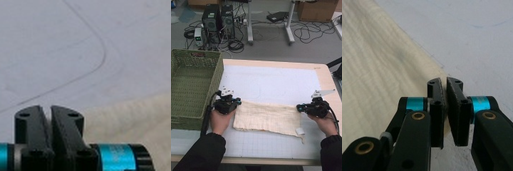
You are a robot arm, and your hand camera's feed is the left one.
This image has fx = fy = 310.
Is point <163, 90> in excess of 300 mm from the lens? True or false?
False.
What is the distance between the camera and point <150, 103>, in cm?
18.8 cm.
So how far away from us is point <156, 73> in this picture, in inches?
8.2 in.
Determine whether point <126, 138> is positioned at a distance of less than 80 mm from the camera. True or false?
False.
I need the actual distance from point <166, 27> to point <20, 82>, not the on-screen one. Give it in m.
0.125 m.
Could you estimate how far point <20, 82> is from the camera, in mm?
170 mm.
